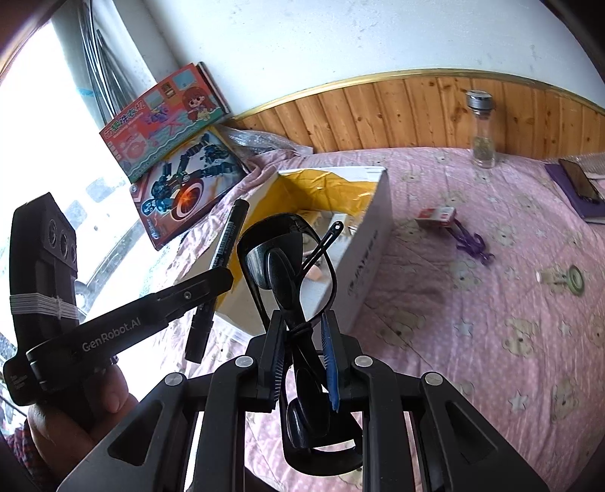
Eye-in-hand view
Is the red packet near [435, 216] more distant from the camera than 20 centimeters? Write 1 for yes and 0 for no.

1

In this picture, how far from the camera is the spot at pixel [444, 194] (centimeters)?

40.0 centimeters

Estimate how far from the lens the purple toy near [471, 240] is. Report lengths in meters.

0.299 meters

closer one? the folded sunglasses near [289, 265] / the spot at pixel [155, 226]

The folded sunglasses near [289, 265]

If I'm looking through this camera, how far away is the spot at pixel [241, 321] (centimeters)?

37.3 centimeters

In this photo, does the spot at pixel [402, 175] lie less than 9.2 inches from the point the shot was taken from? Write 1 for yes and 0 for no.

0

